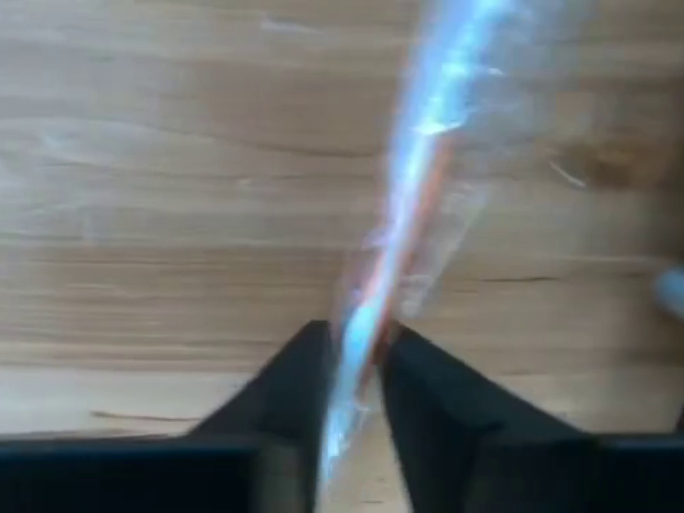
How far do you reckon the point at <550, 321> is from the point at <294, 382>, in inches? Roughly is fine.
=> 3 inches
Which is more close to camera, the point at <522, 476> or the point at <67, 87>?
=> The point at <522, 476>
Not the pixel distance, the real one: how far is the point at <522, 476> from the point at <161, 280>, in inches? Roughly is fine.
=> 3 inches
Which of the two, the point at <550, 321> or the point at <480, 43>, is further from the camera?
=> The point at <550, 321>
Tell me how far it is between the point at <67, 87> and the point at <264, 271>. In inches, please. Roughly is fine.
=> 2 inches
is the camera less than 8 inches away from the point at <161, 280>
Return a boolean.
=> True
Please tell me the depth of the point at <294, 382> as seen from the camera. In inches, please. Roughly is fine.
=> 3 inches
